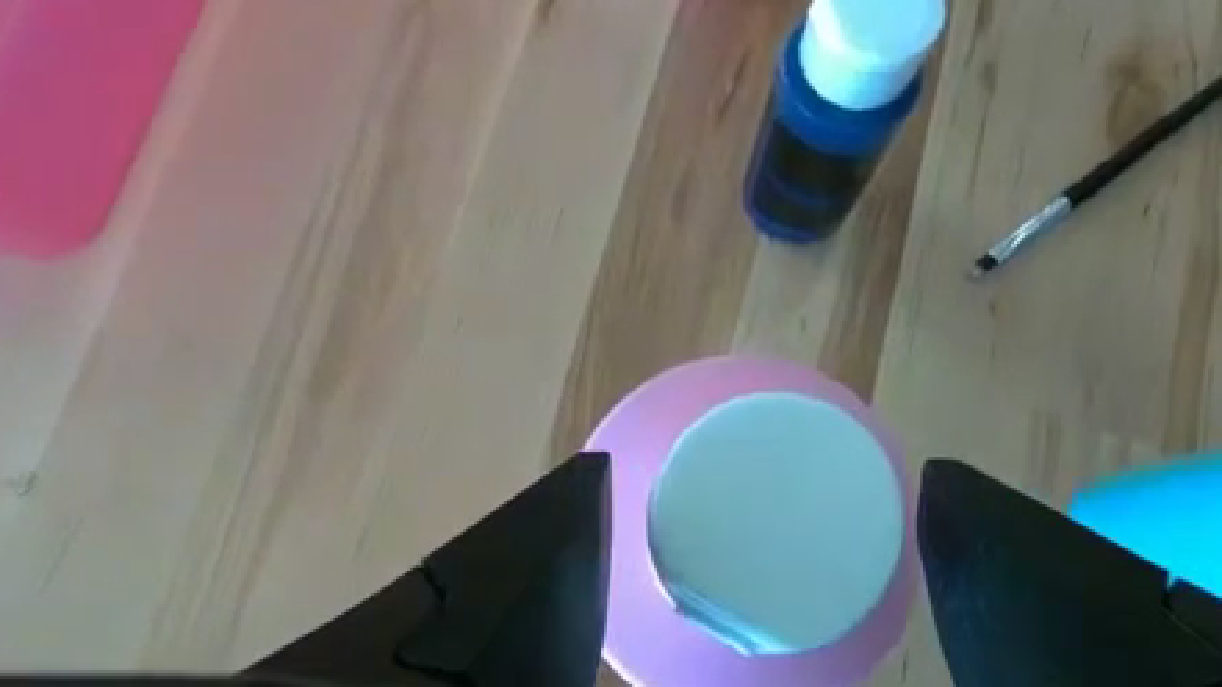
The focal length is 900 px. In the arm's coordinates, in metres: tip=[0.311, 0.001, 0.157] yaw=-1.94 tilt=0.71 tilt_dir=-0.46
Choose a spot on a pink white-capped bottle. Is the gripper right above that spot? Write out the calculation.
Pink white-capped bottle: pixel (757, 524)
Going straight down, the gripper lands at: (772, 513)
Offset right in the image ≈ -0.004 m
Offset up in the image ≈ -0.004 m
Image right, in the arm's axes = (cos(yaw), sin(yaw)) = (cos(-1.94), sin(-1.94)) = (-0.361, -0.933)
Image up, in the arm's axes = (-sin(yaw), cos(yaw)) = (0.933, -0.361)
Move = offset right * image right + offset up * image up = -0.004 * (-0.361, -0.933) + (-0.004) * (0.933, -0.361) = (-0.002, 0.005) m
Target = tip + move = (0.311, 0.001) + (-0.002, 0.005) = (0.309, 0.006) m
Length of the move = sqrt((-0.002)^2 + 0.005^2) = 0.005 m
Lined up (within 0.02 m)? 0.005 < 0.02, so yes
